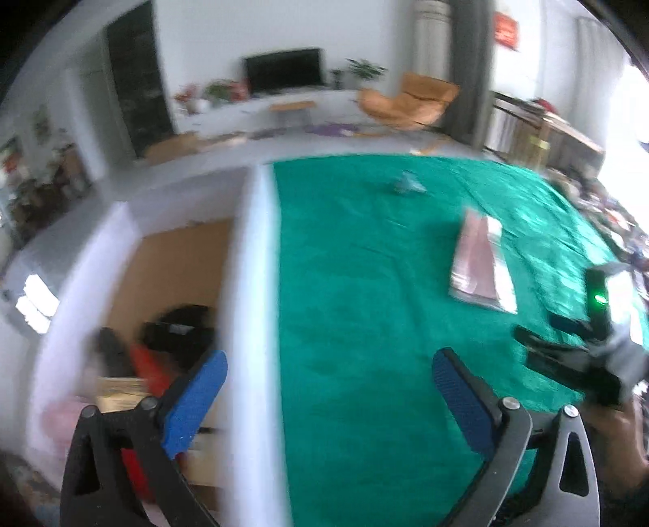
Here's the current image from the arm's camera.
(1) Relative to the camera, is the spot at (x=312, y=349) nearer than the spot at (x=422, y=402)? Answer in JSON.
Solution: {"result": false}
(2) distance from camera to the green cloth at pixel (x=365, y=304) (cm)? No need to be exact. Answer in JSON.
Solution: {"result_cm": 31}
(3) Point to the tan chair, then give the depth in cm. Answer in JSON.
Solution: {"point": [410, 101], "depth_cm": 166}
